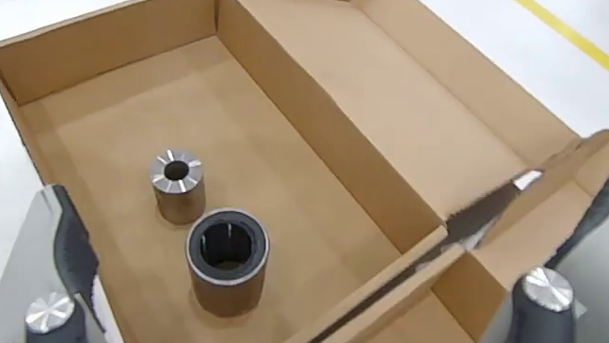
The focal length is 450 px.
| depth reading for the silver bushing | 12.6 inches |
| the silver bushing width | 1.3 inches |
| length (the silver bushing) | 2.3 inches |
